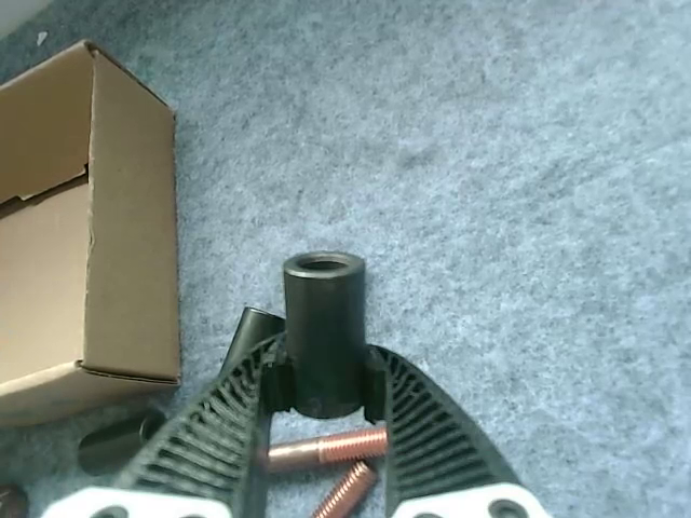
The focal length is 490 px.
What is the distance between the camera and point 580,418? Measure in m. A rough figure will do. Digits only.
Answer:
0.15
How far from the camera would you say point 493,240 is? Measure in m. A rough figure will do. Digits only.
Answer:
0.18
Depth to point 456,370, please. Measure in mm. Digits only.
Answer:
169
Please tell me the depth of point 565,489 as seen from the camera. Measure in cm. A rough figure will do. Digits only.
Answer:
15
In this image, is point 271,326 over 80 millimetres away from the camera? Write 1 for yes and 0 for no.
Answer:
1
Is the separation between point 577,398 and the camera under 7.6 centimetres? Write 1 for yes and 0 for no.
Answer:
0
